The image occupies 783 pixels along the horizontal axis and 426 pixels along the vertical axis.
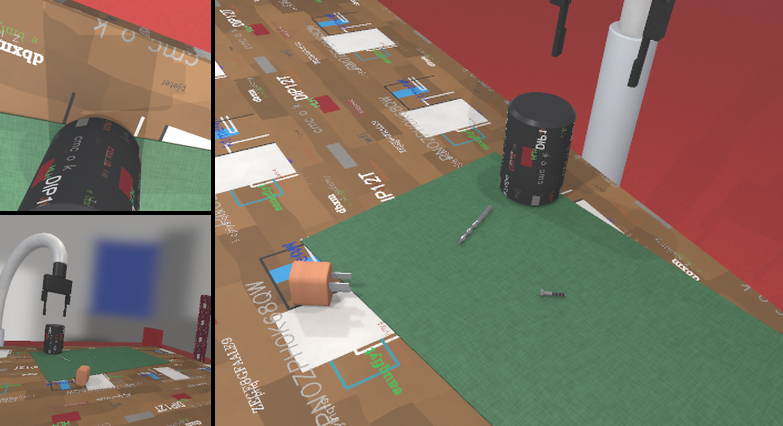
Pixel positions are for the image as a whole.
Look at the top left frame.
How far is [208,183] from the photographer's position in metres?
0.307

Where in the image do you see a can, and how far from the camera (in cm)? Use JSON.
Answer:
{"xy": [83, 188], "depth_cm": 20.9}

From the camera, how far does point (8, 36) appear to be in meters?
0.277

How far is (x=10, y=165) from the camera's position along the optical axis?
320mm

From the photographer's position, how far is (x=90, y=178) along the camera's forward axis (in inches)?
8.59

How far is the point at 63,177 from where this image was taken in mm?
219

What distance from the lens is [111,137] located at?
26.7 centimetres
